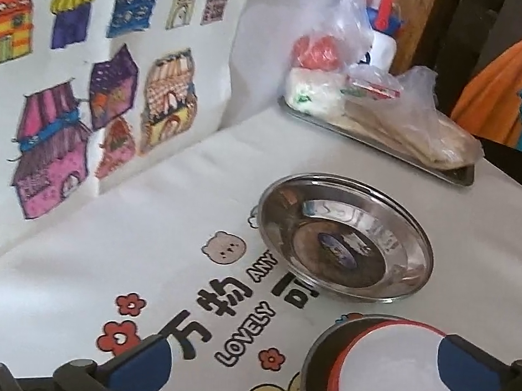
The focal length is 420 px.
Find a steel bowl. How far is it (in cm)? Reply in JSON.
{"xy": [344, 236], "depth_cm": 40.2}
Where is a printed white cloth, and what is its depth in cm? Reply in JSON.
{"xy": [168, 253], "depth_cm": 33.3}
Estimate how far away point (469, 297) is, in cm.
39.5
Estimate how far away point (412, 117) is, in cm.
55.3
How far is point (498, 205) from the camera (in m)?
0.562
